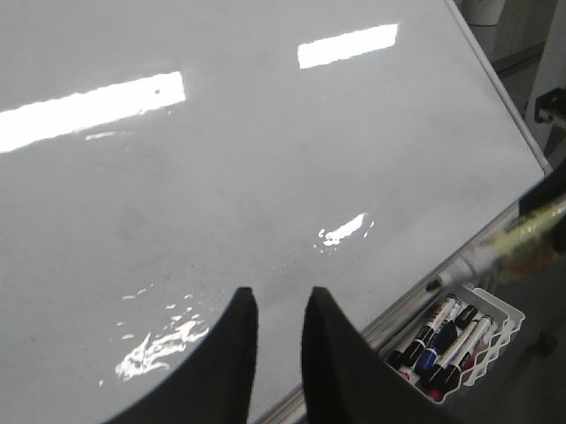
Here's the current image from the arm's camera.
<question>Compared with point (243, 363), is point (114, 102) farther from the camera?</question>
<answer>Yes.</answer>
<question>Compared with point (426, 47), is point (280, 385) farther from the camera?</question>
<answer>No.</answer>
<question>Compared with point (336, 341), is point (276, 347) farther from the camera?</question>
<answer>Yes.</answer>
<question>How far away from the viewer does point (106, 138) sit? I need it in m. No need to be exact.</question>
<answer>0.30</answer>
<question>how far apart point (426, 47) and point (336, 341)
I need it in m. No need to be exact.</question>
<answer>0.52</answer>
